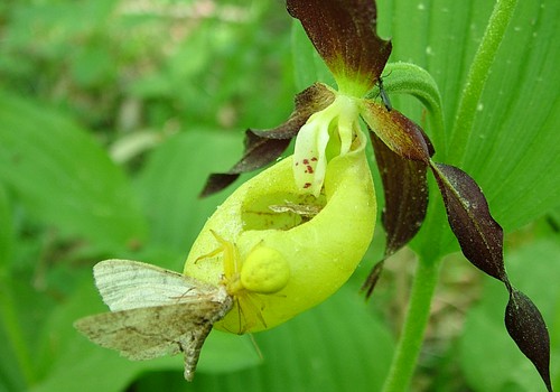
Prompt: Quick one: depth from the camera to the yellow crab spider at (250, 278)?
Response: 14.0 cm

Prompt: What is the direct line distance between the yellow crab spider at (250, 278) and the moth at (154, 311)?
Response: 1.4 cm

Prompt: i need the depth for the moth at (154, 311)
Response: 13.6 cm

